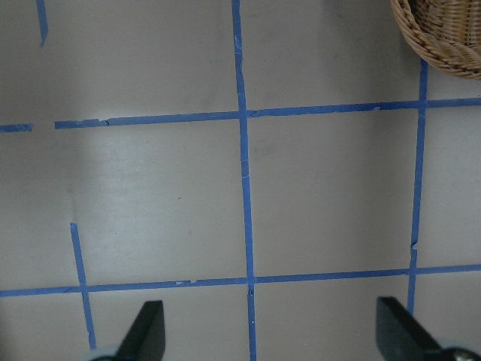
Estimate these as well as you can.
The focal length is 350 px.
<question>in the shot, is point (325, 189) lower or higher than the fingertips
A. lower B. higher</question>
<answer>B</answer>
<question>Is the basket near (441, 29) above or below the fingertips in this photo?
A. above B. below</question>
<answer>A</answer>
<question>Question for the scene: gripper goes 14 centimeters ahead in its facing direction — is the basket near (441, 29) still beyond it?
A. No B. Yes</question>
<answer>B</answer>
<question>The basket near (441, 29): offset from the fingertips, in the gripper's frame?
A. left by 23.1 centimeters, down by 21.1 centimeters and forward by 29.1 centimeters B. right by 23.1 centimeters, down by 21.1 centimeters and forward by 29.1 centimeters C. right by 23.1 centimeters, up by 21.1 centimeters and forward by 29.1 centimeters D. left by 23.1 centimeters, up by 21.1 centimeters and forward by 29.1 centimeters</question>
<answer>C</answer>
